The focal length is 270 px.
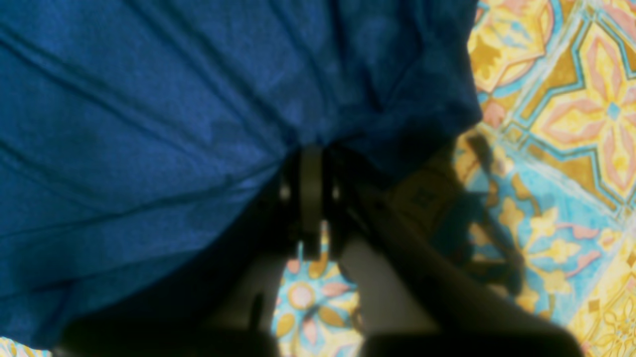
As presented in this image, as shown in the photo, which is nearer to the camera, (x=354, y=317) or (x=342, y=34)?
(x=342, y=34)

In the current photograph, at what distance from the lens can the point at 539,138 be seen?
14.4 centimetres

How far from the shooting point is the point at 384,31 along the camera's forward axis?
133mm

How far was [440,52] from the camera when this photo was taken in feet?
0.429

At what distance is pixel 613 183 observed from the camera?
143 millimetres

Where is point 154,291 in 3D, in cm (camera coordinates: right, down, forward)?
(-3.2, 2.2, 5.2)

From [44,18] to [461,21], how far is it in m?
0.241

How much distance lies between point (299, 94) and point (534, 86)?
0.124 m

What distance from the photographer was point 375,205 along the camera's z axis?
8.0 cm

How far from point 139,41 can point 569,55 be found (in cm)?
23.4

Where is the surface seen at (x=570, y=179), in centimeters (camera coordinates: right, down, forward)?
(13.5, 0.0, 14.4)

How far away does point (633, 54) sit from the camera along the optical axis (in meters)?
0.136

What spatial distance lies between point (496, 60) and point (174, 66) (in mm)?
173

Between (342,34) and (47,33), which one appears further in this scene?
(47,33)

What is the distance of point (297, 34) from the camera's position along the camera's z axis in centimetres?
13.5

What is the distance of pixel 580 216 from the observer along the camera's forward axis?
146 millimetres

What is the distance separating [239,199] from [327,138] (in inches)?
2.26

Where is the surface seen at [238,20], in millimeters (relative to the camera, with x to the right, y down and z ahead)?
(-43, -85, 145)

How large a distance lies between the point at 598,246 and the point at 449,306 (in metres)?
0.161

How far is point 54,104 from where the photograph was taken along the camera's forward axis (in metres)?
0.163
